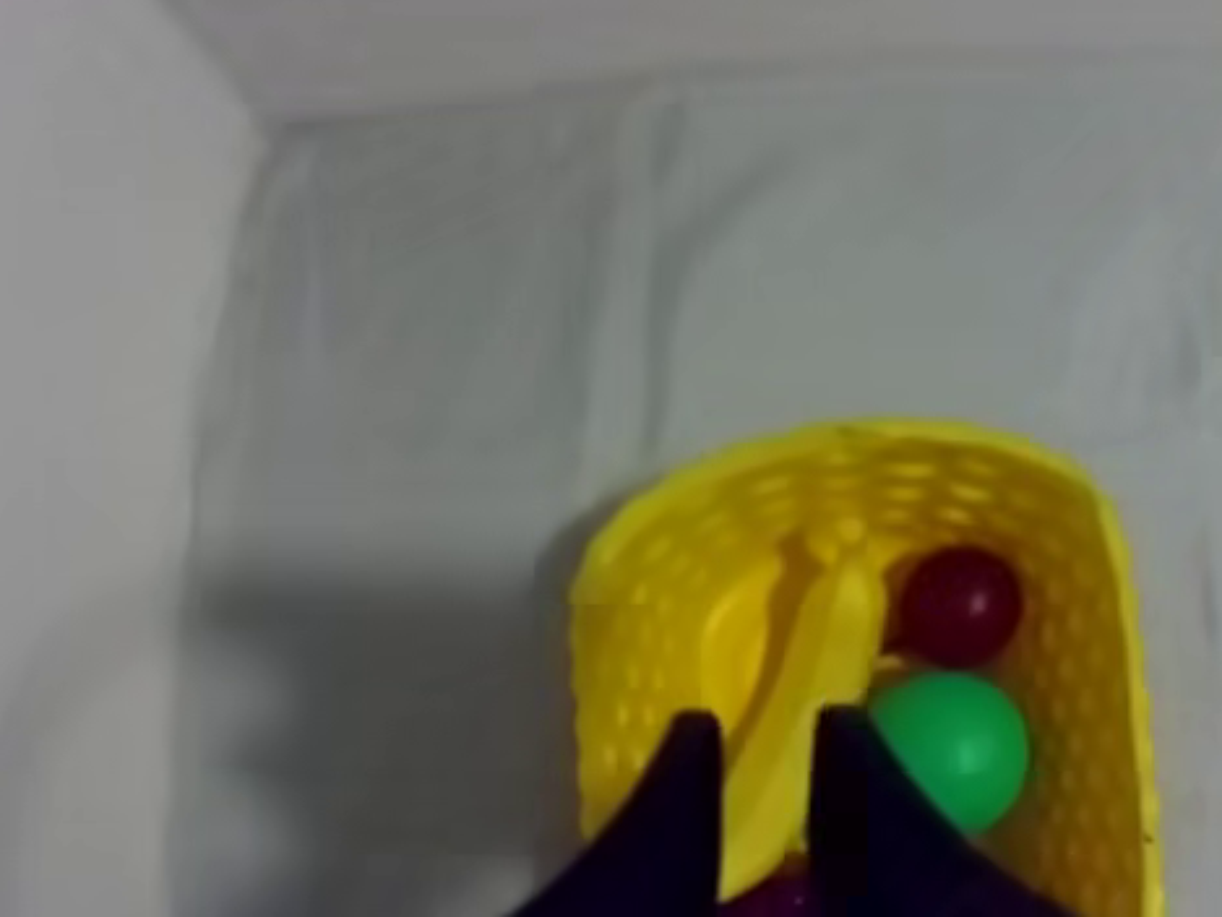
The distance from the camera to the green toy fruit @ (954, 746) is thirty-four centimetres.
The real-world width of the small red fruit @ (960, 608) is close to five centimetres.
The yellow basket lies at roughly thirty-seven centimetres from the camera.
